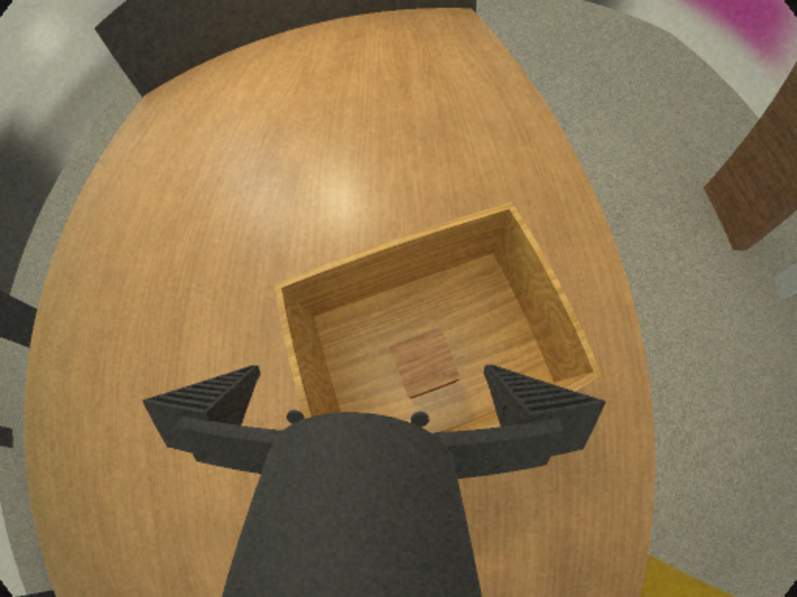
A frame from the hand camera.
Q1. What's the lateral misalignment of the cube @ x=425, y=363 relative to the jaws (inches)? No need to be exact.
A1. right 1 inch

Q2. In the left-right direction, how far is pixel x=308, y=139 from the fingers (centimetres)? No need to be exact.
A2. left 8 centimetres

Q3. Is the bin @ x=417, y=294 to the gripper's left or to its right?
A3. right

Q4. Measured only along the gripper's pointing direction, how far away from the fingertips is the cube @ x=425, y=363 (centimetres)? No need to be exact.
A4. 3 centimetres

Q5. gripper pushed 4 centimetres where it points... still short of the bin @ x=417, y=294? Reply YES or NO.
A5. YES

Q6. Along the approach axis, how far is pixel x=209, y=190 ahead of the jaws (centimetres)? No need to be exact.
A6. 20 centimetres

